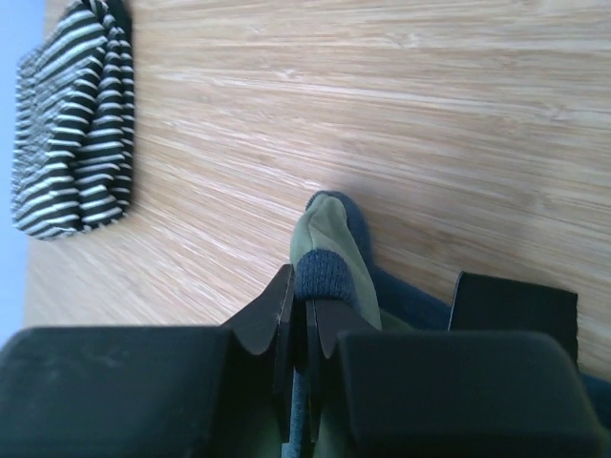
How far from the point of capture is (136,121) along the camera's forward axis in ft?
0.945

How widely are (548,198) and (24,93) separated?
44.7cm

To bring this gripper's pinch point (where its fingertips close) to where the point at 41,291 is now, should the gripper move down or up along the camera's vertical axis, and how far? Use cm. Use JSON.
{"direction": "down", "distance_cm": 5.6}

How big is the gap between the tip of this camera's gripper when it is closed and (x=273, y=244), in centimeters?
5.4

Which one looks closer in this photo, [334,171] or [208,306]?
[334,171]

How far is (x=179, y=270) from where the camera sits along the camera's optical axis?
256 millimetres

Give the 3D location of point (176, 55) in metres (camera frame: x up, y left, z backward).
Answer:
(0.118, 0.089, -0.254)

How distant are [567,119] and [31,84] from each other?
42.2 centimetres

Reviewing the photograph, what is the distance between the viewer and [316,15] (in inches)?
7.09

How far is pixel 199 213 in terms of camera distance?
241 millimetres

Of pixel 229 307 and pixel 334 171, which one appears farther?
pixel 229 307

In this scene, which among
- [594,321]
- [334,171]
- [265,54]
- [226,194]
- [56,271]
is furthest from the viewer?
[56,271]

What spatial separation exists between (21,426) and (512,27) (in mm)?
161

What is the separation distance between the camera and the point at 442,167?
144mm

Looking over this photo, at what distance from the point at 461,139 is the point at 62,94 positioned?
0.313 m

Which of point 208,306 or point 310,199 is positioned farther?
point 208,306

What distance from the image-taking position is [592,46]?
0.377 feet

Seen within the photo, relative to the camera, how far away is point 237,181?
8.55 inches

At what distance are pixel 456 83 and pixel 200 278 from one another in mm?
182

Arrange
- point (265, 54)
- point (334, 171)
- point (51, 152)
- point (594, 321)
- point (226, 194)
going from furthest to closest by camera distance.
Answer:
point (51, 152)
point (226, 194)
point (265, 54)
point (334, 171)
point (594, 321)

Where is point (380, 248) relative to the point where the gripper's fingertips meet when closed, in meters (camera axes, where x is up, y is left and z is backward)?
(0.009, -0.034, -0.012)

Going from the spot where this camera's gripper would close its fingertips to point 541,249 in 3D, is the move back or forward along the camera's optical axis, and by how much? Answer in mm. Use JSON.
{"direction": "back", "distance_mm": 25}

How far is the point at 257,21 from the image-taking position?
20.5 centimetres

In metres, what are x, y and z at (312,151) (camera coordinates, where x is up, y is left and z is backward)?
(0.038, -0.003, -0.183)

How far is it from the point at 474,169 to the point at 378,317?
0.065 m

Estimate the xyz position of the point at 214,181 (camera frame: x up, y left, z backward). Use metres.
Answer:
(0.029, 0.057, -0.230)

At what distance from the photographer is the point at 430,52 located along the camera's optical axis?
0.146m
